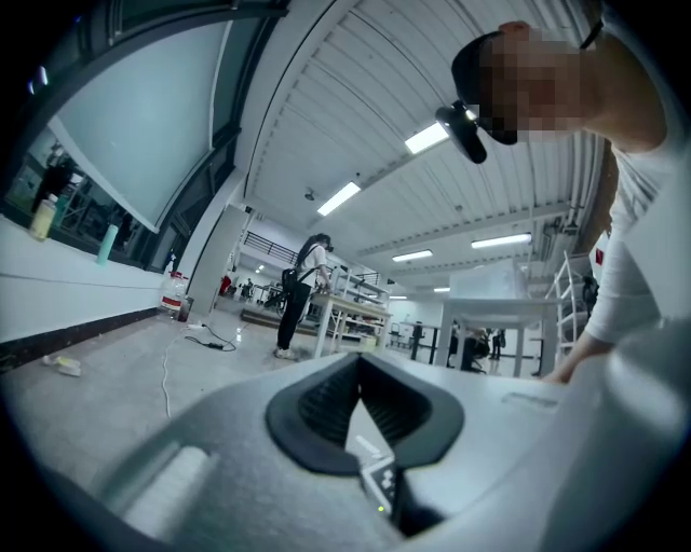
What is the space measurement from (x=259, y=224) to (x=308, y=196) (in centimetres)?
312.8

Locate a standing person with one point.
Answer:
(300, 293)

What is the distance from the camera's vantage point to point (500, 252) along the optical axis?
3180mm

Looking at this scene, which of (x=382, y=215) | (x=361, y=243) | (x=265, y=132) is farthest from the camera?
(x=361, y=243)

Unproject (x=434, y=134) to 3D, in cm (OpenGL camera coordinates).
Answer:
(84.0, 143.6, -125.8)

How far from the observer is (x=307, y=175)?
254.1 cm

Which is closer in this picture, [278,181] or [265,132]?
[265,132]

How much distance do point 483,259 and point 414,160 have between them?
341.6cm

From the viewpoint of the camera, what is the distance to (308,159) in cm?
222.2

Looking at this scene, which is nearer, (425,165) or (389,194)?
(425,165)

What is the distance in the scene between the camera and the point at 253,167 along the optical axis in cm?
232.0

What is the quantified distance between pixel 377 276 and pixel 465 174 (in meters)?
3.576

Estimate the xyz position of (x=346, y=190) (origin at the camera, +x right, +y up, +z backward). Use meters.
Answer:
(-0.096, 1.275, -2.313)

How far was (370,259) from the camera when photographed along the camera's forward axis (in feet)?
15.712

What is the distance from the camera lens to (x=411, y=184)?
232.6 cm

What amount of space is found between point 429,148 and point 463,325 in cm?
199.0

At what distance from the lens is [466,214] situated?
2.522 metres

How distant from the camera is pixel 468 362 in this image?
1.851m
